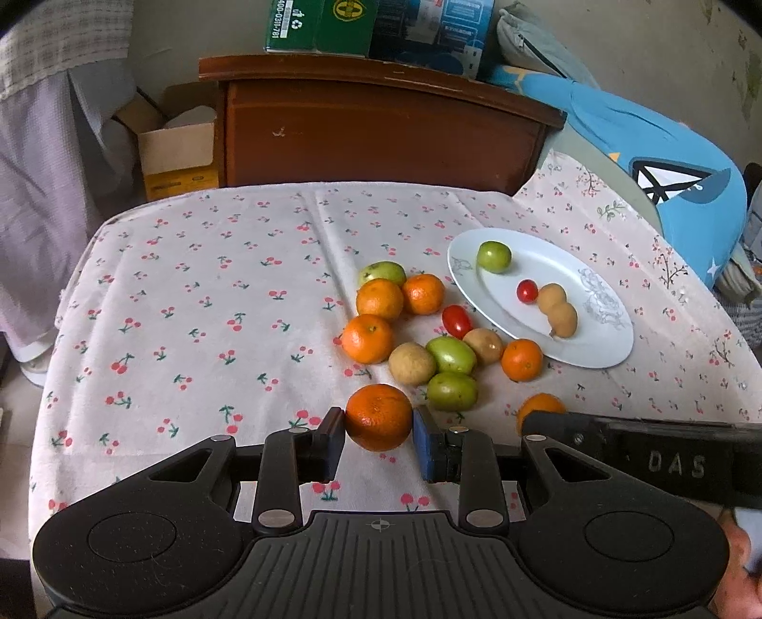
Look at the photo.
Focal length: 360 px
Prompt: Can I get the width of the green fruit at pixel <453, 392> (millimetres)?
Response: 30 mm

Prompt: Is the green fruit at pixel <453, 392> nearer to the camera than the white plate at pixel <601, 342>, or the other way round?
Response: The green fruit

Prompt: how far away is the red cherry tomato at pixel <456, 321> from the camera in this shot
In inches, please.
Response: 9.9 in

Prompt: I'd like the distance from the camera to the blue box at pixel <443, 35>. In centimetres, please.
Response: 46.6 cm

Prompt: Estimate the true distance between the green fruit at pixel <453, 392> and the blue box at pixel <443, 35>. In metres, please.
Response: 0.623 m

